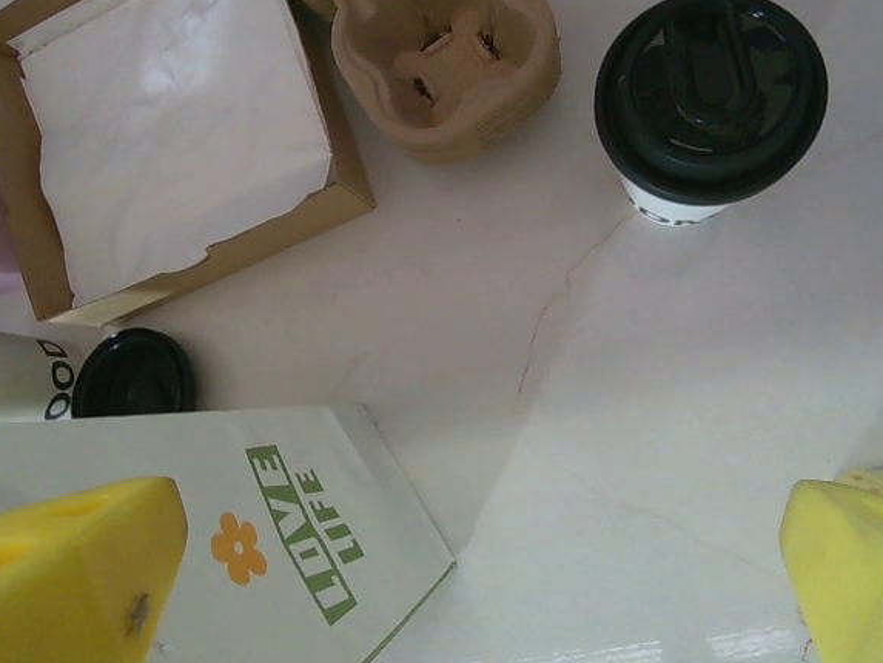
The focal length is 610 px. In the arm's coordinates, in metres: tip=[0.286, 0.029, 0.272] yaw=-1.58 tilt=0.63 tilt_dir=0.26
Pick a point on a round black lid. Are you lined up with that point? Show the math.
Round black lid: at (712, 84)
Going straight down, the gripper lands at: (567, 415)
Gap right in the picture ≈ 0.064 m
Gap up in the picture ≈ 0.133 m
Picture right, in the arm's axes = (cos(yaw), sin(yaw)) = (cos(-1.58), sin(-1.58)) = (-0.009, -1.000)
Picture up, in the arm's axes = (-sin(yaw), cos(yaw)) = (1.000, -0.009)
Move = gap right · picture right + gap up · picture up = 0.064 · (-0.009, -1.000) + 0.133 · (1.000, -0.009) = (0.132, -0.065) m
Goal = tip + move = (0.286, 0.029) + (0.132, -0.065) = (0.418, -0.036) m
Distance to move = √(0.132² + (-0.065)²) = 0.147 m
Lined up (within 0.02 m)? 0.147 ≥ 0.02, so no
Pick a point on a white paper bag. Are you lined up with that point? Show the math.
White paper bag: at (315, 548)
Going straight down, the gripper lands at: (567, 415)
Gap right in the picture ≈ -0.095 m
Gap up in the picture ≈ -0.047 m
Picture right, in the arm's axes = (cos(yaw), sin(yaw)) = (cos(-1.58), sin(-1.58)) = (-0.009, -1.000)
Picture up, in the arm's axes = (-sin(yaw), cos(yaw)) = (1.000, -0.009)
Move = gap right · picture right + gap up · picture up = -0.095 · (-0.009, -1.000) + (-0.047) · (1.000, -0.009) = (-0.046, 0.095) m
Goal = tip + move = (0.286, 0.029) + (-0.046, 0.095) = (0.240, 0.124) m
Distance to move = √((-0.046)² + 0.095²) = 0.106 m
Lined up (within 0.02 m)? 0.106 ≥ 0.02, so no
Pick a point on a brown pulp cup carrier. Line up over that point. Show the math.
Brown pulp cup carrier: at (444, 42)
Going straight down, the gripper lands at: (567, 415)
Gap right in the picture ≈ -0.064 m
Gap up in the picture ≈ 0.212 m
Picture right, in the arm's axes = (cos(yaw), sin(yaw)) = (cos(-1.58), sin(-1.58)) = (-0.009, -1.000)
Picture up, in the arm's axes = (-sin(yaw), cos(yaw)) = (1.000, -0.009)
Move = gap right · picture right + gap up · picture up = -0.064 · (-0.009, -1.000) + 0.212 · (1.000, -0.009) = (0.213, 0.062) m
Goal = tip + move = (0.286, 0.029) + (0.213, 0.062) = (0.499, 0.091) m
Distance to move = √(0.213² + 0.062²) = 0.222 m
Lined up before moving (within 0.02 m)? 0.222 ≥ 0.02, so no
